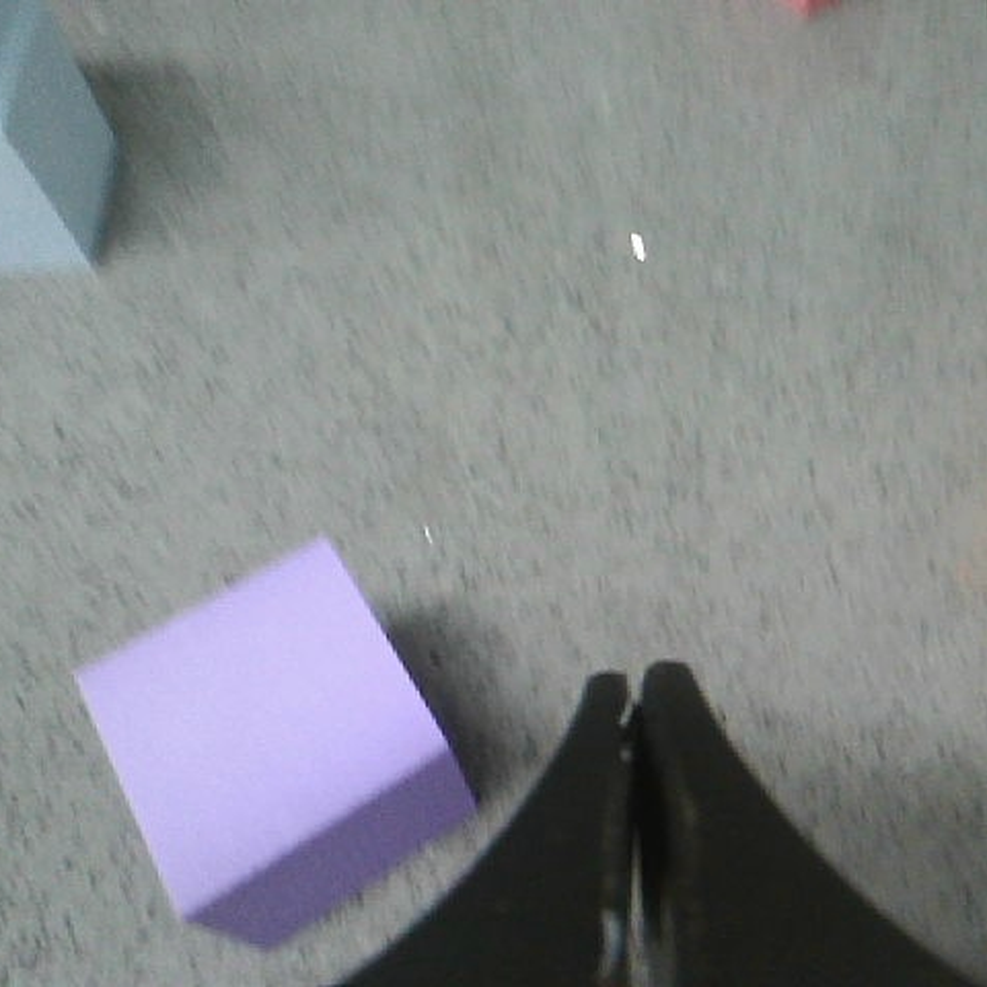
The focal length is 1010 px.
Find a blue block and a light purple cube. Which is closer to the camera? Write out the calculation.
Blue block: at (35, 147), depth ≈ 32.4 cm
Light purple cube: at (264, 730), depth ≈ 22.1 cm
Comparison: 22.1 < 32.4
Answer: light purple cube
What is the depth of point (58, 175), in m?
0.337
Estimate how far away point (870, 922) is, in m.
0.069
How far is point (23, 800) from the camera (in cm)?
26.9
